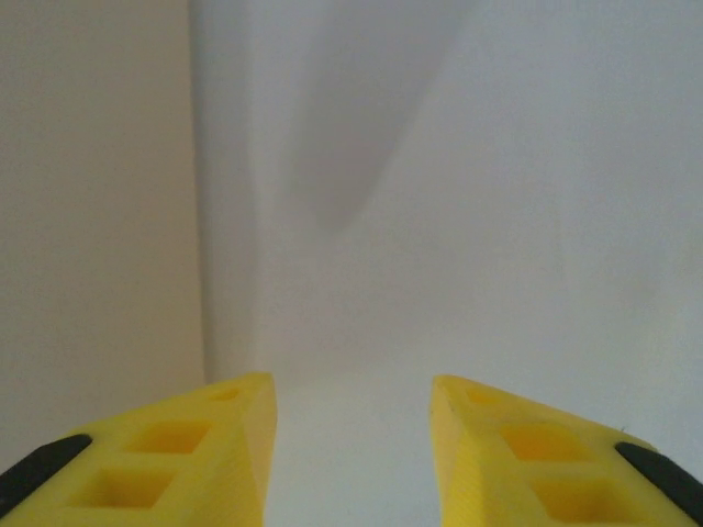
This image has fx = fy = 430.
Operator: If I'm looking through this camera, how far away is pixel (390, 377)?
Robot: 11.8 cm
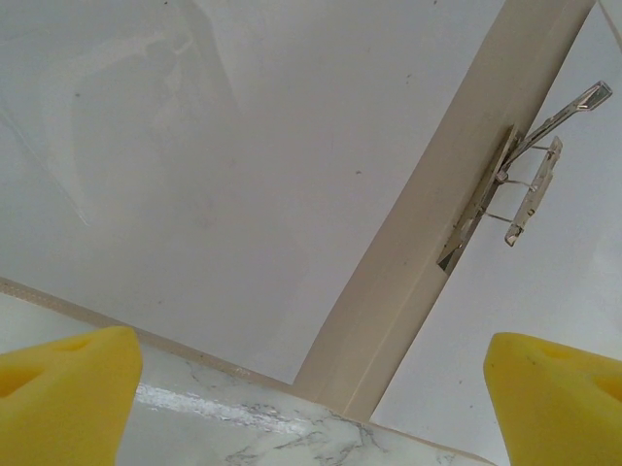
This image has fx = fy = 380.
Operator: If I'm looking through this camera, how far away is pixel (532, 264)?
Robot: 26.5 cm
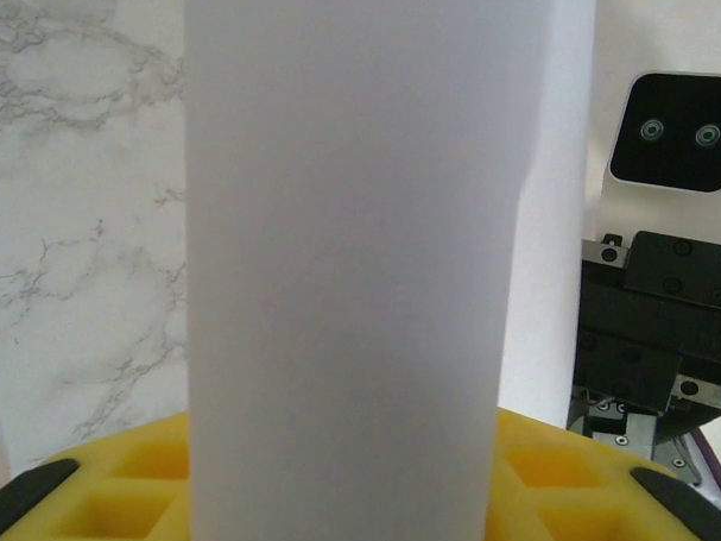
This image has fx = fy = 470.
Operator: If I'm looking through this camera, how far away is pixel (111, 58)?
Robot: 44.3 cm
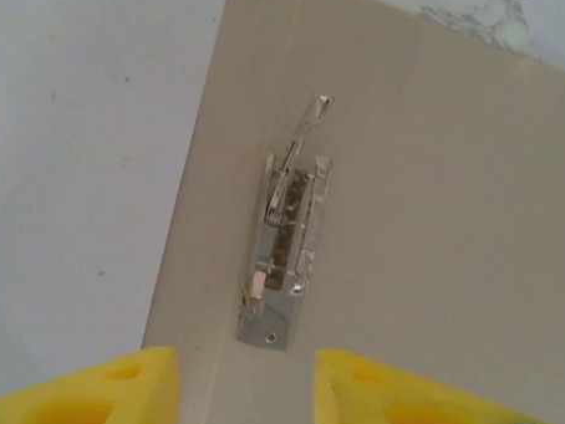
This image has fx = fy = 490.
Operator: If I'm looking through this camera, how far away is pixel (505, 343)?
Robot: 29.5 cm
